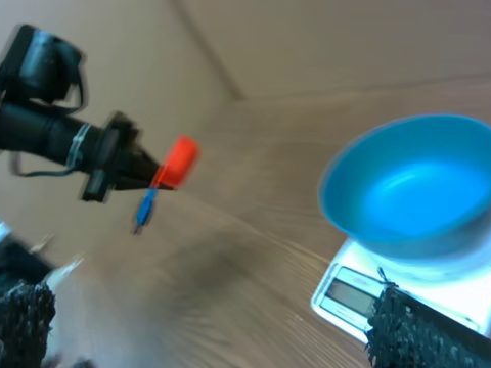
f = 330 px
What's the sideways correction so the jaws line up with the white plastic scale seen at (x=460, y=282)?
[A] 221 mm right
[B] 221 mm left
Answer:
[A] 221 mm right
is the gripper right of the round blue plastic bowl seen at (x=417, y=178)
[A] No
[B] Yes
Answer:
[A] No
How far is it, along the gripper's heading, from the fingertips to the white plastic scale seen at (x=460, y=282)?
[A] 163 mm
[B] 316 mm
[C] 1182 mm
[D] 611 mm
Answer:
[A] 163 mm
Ignoring left-right and up-down, how far ahead of the fingers along the gripper's axis is the round blue plastic bowl seen at (x=417, y=178)?
[A] 283 mm
[B] 152 mm
Answer:
[A] 283 mm
